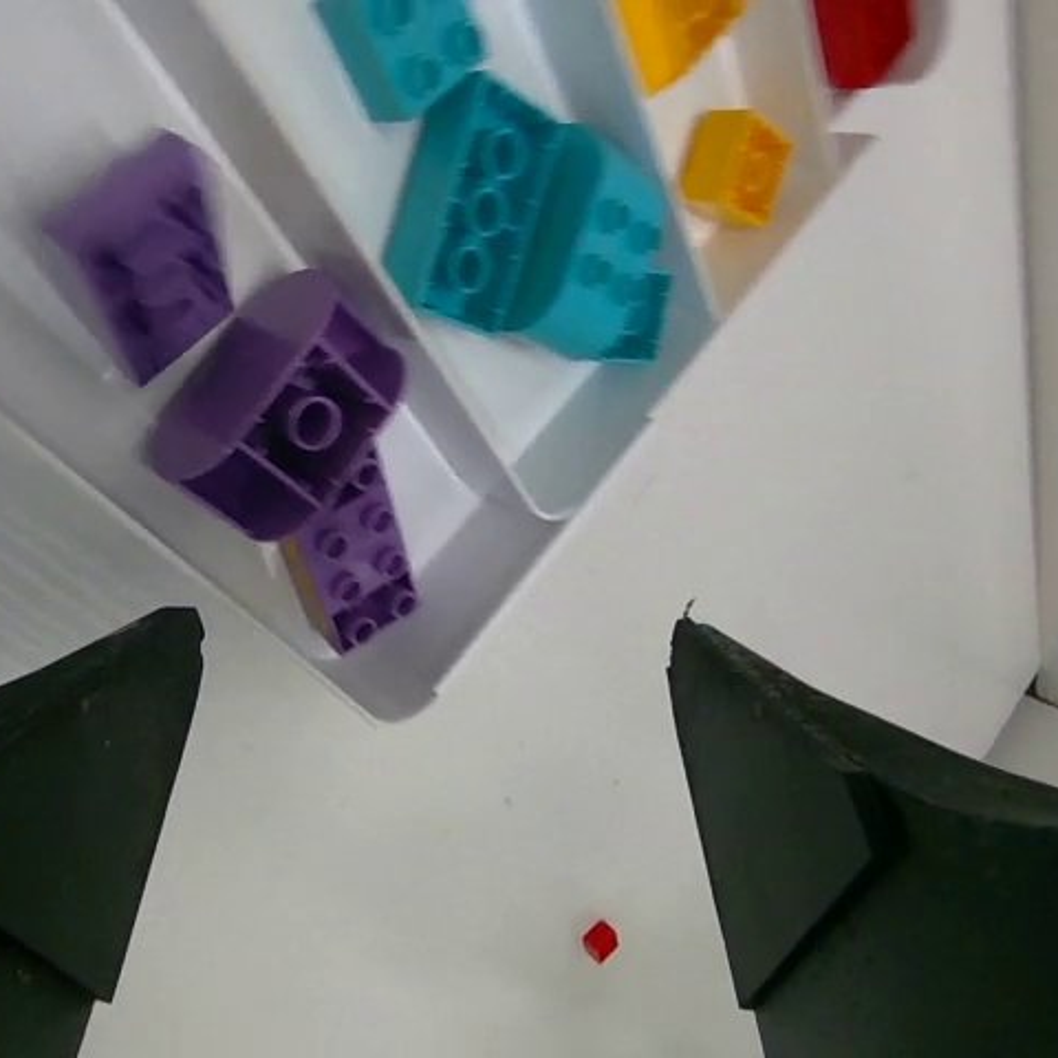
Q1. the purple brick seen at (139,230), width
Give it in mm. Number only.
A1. 30

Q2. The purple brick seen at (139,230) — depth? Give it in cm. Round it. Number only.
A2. 18

